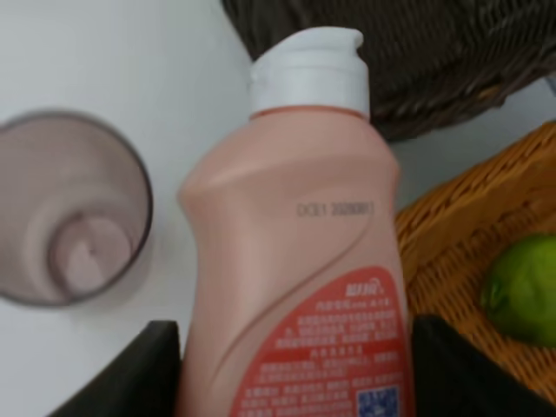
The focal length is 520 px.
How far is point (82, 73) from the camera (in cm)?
31.1
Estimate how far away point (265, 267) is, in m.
0.096
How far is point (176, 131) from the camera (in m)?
0.315
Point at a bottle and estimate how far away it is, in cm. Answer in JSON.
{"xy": [295, 261], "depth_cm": 9.7}
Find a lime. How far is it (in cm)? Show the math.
Pixel: (521, 291)
Edges: (517, 241), (517, 340)
Size in the image = 340 - 241 = 99 px
True size: about 5.4 cm
Depth = focal length * true size / size in the image = 520 * 5.4 / 99 = 28.4 cm
